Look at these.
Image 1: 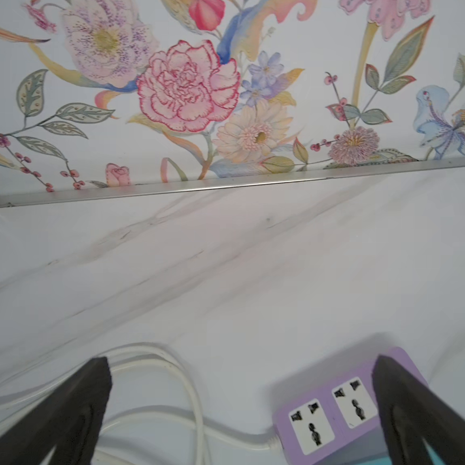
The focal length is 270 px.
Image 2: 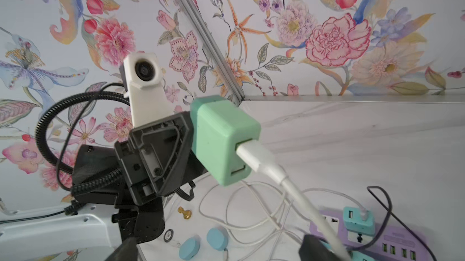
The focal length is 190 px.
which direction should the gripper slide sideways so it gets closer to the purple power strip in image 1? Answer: right
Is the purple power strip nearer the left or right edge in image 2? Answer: right
